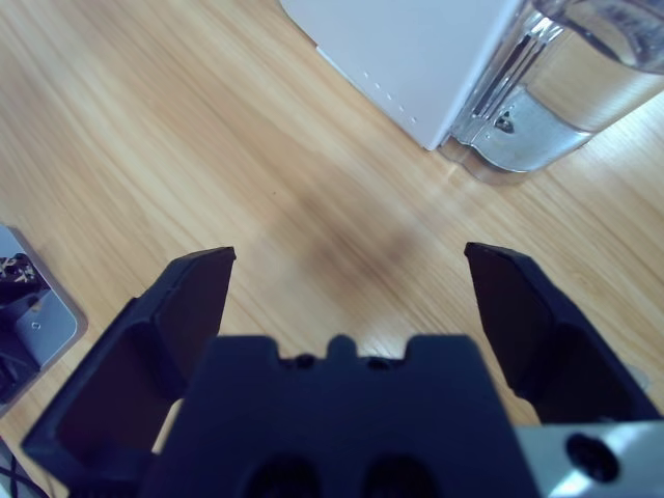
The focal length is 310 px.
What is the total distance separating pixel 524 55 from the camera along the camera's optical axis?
0.467 ft

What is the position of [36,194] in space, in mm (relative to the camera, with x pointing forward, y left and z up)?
(233, 236, 54)

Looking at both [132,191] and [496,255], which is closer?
[496,255]

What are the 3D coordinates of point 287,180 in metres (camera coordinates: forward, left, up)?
(0.232, 0.040, 0.063)

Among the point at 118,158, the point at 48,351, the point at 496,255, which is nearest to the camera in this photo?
the point at 496,255

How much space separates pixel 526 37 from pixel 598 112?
50 mm

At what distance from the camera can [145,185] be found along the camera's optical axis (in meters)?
0.233

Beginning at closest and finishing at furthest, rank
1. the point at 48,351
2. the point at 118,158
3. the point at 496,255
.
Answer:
the point at 496,255
the point at 48,351
the point at 118,158

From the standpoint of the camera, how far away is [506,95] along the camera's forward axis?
0.168m

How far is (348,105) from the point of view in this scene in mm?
239

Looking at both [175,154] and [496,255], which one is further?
[175,154]

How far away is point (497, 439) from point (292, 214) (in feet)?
0.673

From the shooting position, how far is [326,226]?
22.8 cm

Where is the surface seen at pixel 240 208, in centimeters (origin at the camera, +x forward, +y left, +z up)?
(23.0, 7.5, 4.2)

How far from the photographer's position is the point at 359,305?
0.723 ft

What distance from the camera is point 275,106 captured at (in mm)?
239

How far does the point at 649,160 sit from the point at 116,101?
0.419 m

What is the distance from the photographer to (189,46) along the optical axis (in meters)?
0.247

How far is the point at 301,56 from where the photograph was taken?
0.244m

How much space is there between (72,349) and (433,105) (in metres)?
0.297

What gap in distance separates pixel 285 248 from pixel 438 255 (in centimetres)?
11.1

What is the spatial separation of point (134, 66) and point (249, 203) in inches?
5.99
